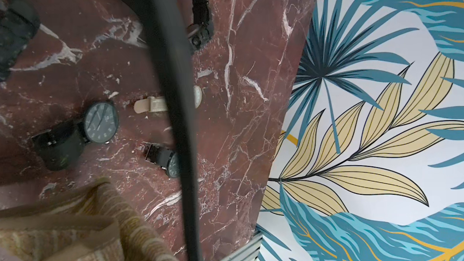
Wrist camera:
For the watch dial near (102, 115), the width is 3.6 cm.
The watch dial near (102, 115) appears at a camera distance of 24.5 cm.
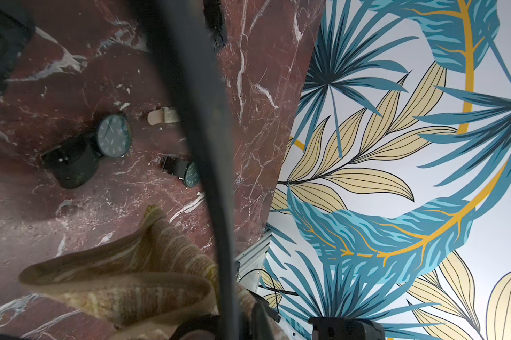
The black watch near (182, 168) appears at a camera distance of 30.1 cm.
